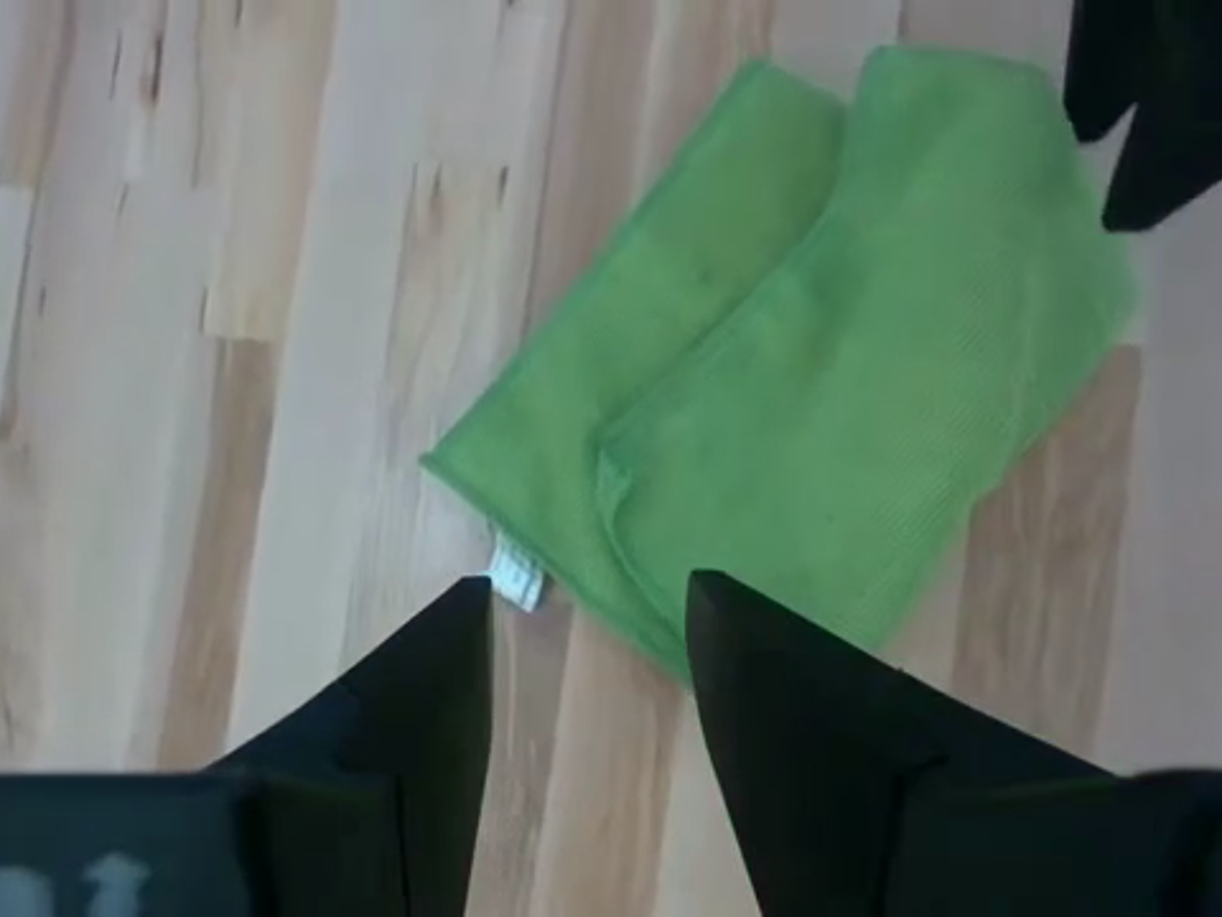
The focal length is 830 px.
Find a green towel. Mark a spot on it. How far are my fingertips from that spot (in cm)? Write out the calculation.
Where the fingertips would meet: pixel (585, 611), depth ≈ 11.0 cm
Green towel: pixel (838, 322), depth ≈ 29.2 cm
Ahead = object depth − fingertip depth = 29.2 − 11.0 = 18.2 cm
Right of the fingertips ≈ 10.7 cm
Down from the fingertips ≈ -7.1 cm
Distance = √(ahead² + right² + down²) = √(18.2² + 10.7² + (-7.1)²) = 22.3 cm
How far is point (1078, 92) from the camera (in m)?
0.231
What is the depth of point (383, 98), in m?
0.333
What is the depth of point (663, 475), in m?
0.301
